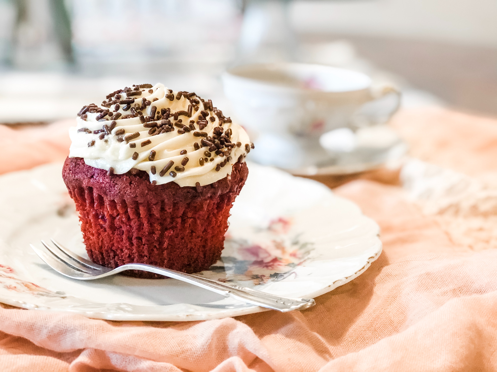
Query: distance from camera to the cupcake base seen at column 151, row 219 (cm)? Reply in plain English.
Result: The cupcake base seen at column 151, row 219 lies at roughly 31.7 cm from the camera.
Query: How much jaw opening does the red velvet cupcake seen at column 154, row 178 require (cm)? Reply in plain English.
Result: The width of the red velvet cupcake seen at column 154, row 178 is 7.6 cm.
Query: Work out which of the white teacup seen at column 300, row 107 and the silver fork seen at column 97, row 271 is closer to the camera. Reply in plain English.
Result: Comparing the white teacup seen at column 300, row 107 with the silver fork seen at column 97, row 271, the nearer to the camera is the silver fork.
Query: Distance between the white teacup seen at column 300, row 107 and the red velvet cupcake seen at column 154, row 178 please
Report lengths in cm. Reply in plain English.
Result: The estimated distance from the red velvet cupcake seen at column 154, row 178 to the white teacup seen at column 300, row 107 is 15.2 cm.
